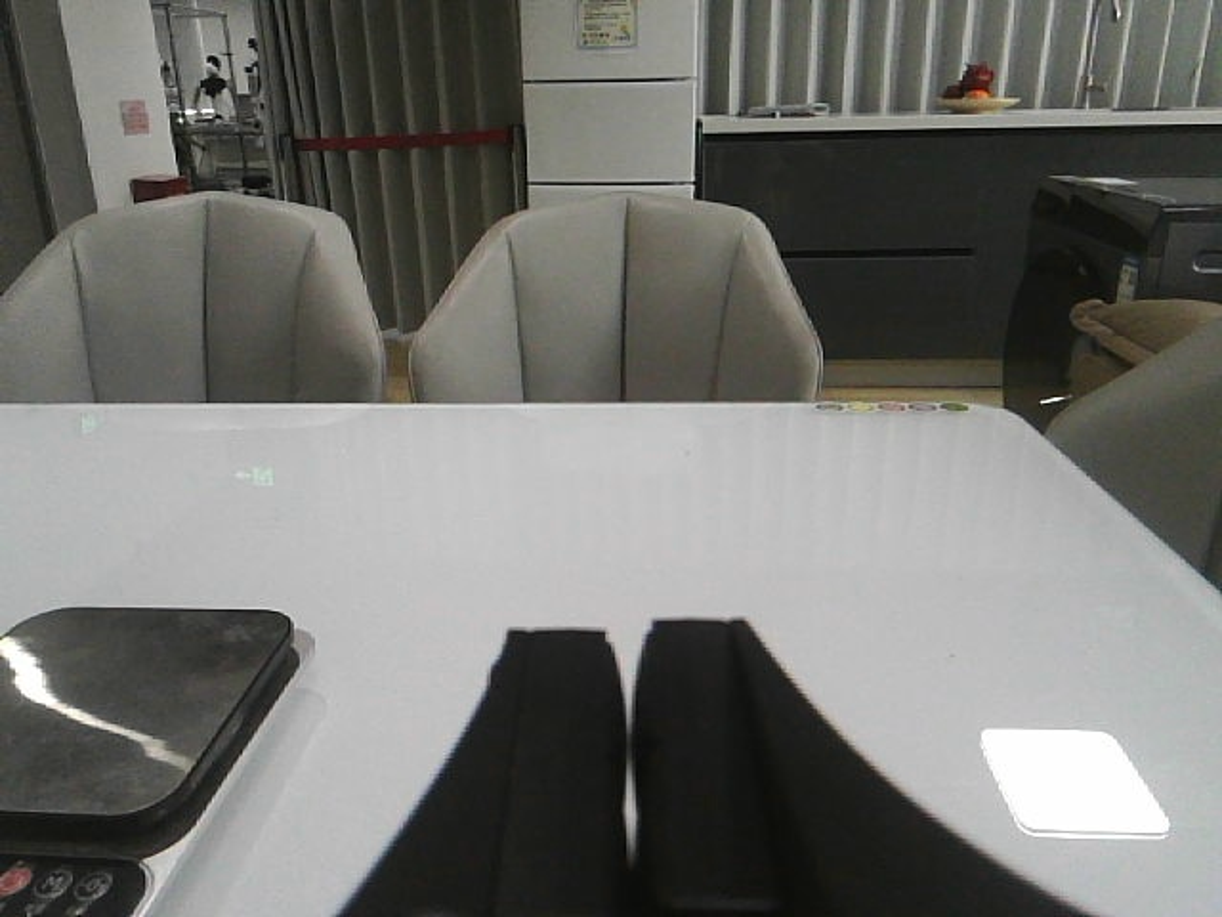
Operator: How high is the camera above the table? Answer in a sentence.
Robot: The camera is at 27.5 cm.
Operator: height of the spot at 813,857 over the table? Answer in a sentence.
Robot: It's 22.3 cm up.
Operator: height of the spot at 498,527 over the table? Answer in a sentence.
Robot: Its height is 0.0 cm.
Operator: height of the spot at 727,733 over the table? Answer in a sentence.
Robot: Its height is 21.8 cm.
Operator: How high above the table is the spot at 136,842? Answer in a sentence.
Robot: Its height is 2.6 cm.
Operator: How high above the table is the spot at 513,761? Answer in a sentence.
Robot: It's 22.0 cm up.
